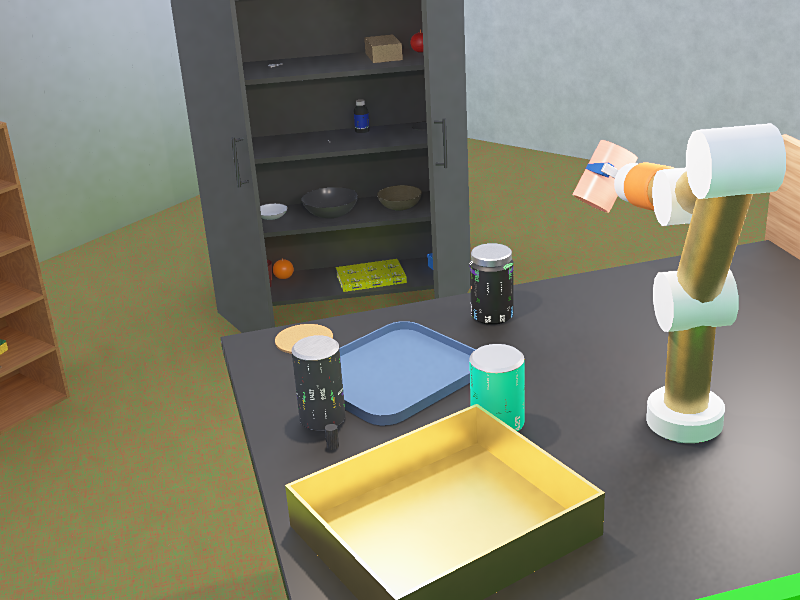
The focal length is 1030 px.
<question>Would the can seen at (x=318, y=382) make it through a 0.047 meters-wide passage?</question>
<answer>No.</answer>
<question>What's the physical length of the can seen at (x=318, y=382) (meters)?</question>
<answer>0.13 meters.</answer>
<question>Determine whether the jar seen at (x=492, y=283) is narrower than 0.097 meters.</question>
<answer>Yes.</answer>
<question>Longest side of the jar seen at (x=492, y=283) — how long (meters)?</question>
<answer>0.13 meters.</answer>
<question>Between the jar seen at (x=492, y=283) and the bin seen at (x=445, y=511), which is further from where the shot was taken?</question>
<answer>The jar.</answer>
